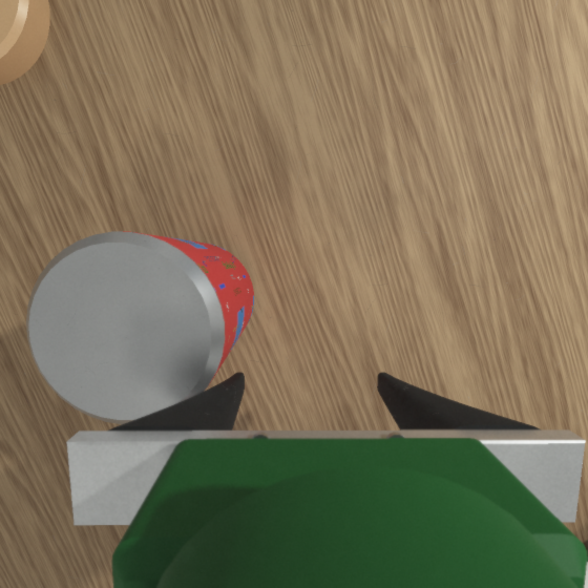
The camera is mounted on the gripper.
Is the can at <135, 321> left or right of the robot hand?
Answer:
Should be left.
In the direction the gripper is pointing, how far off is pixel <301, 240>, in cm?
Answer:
Estimated 8.4 centimetres.
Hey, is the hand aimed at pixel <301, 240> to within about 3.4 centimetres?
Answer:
No
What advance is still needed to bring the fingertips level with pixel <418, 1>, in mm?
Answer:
86 millimetres or so.
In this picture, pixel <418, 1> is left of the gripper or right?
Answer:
Looks like right.
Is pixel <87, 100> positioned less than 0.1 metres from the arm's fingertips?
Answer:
No
